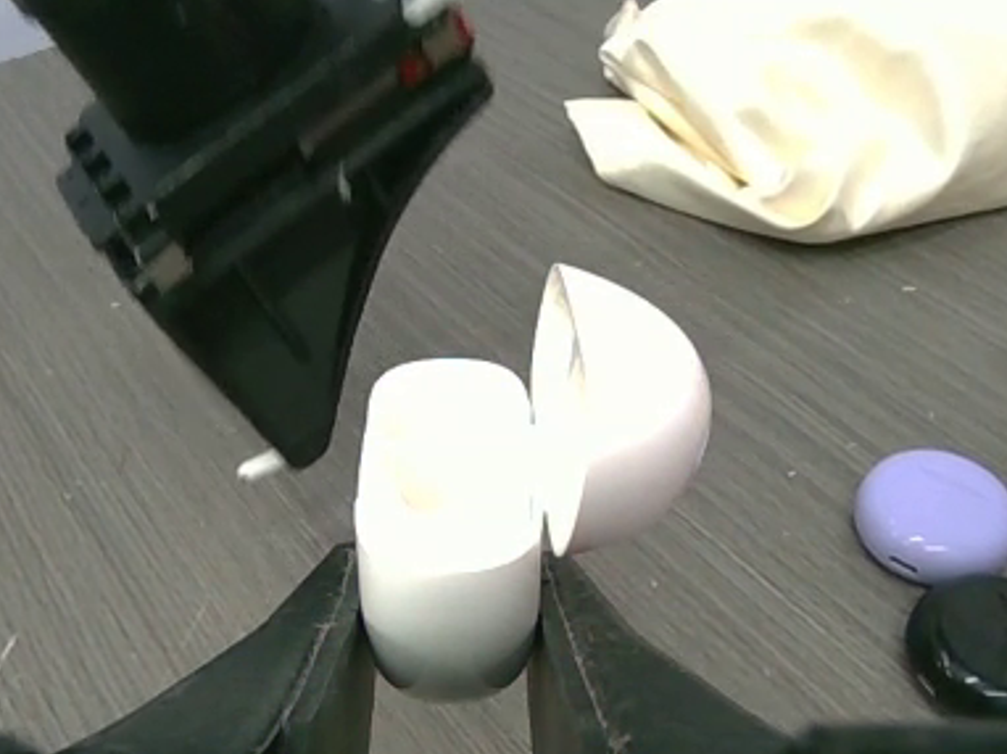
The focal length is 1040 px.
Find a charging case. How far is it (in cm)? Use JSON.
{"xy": [489, 473], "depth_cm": 11.5}
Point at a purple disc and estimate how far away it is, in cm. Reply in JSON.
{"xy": [934, 515], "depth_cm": 32.0}
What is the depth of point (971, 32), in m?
0.443
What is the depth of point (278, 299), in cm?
26.2
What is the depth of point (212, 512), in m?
0.359
